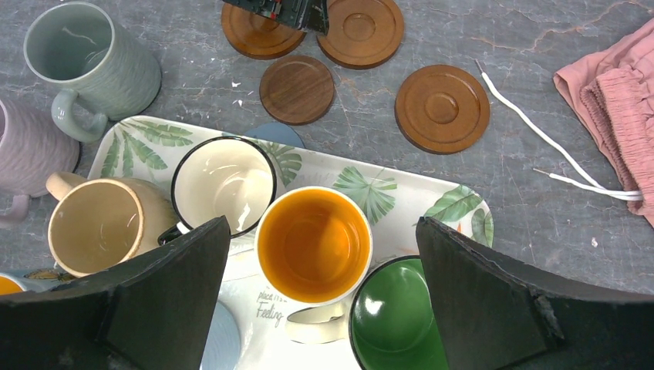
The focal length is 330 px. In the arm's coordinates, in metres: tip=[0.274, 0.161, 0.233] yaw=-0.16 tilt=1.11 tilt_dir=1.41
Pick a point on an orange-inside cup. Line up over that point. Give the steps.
Orange-inside cup: at (314, 237)
Where the gripper would land: (326, 244)
Gap right in the picture ≈ -0.014 m
Gap up in the picture ≈ 0.009 m
Picture right, in the arm's axes = (cos(yaw), sin(yaw)) = (cos(-0.16), sin(-0.16)) = (0.987, -0.159)
Picture up, in the arm's axes = (-sin(yaw), cos(yaw)) = (0.159, 0.987)
Move = gap right × picture right + gap up × picture up = -0.014 × (0.987, -0.159) + 0.009 × (0.159, 0.987) = (-0.012, 0.011) m
Goal = tip + move = (0.274, 0.161) + (-0.012, 0.011) = (0.262, 0.172) m
Distance to move = √((-0.012)² + 0.011²) = 0.016 m
Lined up already (within 0.02 m)? 0.016 < 0.02, so yes
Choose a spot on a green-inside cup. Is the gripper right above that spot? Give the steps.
Green-inside cup: at (393, 329)
Where the gripper would land: (326, 244)
Gap right in the picture ≈ 0.067 m
Gap up in the picture ≈ -0.084 m
Picture right, in the arm's axes = (cos(yaw), sin(yaw)) = (cos(-0.16), sin(-0.16)) = (0.987, -0.159)
Picture up, in the arm's axes = (-sin(yaw), cos(yaw)) = (0.159, 0.987)
Move = gap right × picture right + gap up × picture up = 0.067 × (0.987, -0.159) + (-0.084) × (0.159, 0.987) = (0.053, -0.094) m
Goal = tip + move = (0.274, 0.161) + (0.053, -0.094) = (0.327, 0.067) m
Distance to move = √(0.053² + (-0.094)²) = 0.108 m
Lined up (within 0.02 m)? 0.108 ≥ 0.02, so no
